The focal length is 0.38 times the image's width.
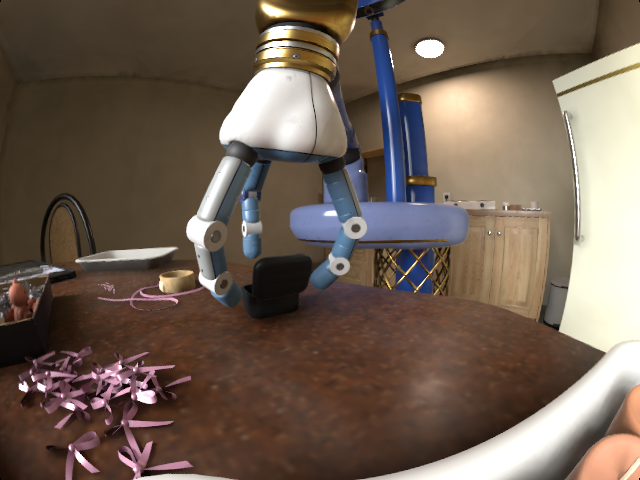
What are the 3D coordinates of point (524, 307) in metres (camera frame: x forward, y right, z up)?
(1.238, 1.469, -0.485)

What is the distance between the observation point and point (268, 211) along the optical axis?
9.619 ft

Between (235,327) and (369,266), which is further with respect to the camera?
(369,266)

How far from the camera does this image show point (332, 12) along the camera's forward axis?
0.346 ft

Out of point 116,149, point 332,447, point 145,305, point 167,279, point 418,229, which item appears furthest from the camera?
point 116,149

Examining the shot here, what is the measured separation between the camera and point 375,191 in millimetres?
2848

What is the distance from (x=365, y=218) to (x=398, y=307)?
0.360 m

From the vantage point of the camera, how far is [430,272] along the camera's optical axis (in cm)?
62.7

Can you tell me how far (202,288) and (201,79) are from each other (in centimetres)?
284.7

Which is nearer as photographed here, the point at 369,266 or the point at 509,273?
the point at 509,273

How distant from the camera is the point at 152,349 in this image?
0.386ft

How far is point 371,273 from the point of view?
227.7 cm

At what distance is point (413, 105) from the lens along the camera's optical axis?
64.0 cm

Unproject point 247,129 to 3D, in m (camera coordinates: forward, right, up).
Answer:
(0.118, -0.040, 0.060)

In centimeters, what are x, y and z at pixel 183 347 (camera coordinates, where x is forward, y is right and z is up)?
(12.7, -8.8, -6.9)

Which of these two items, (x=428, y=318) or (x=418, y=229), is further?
(x=418, y=229)

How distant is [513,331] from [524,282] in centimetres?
173.8

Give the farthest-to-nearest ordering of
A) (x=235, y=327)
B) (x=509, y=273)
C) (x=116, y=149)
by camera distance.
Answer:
(x=116, y=149) → (x=509, y=273) → (x=235, y=327)

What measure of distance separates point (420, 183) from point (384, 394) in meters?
0.655

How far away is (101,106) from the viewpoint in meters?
1.427

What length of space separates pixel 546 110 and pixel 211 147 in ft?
11.362

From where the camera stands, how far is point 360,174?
0.680m

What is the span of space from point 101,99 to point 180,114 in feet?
3.147
